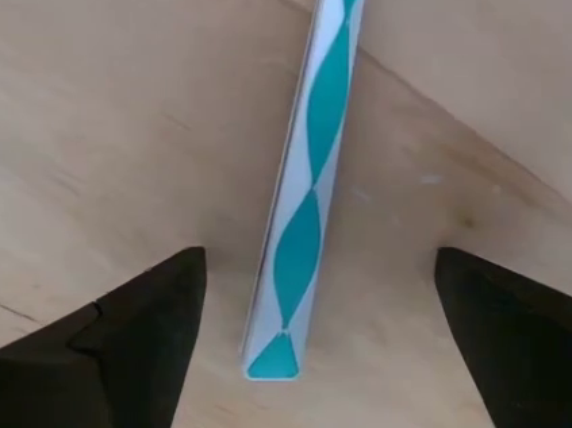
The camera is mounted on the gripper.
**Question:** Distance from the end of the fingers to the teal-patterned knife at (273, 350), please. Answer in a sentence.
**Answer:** Distance from the claw tips to the teal-patterned knife is estimated at 23mm.

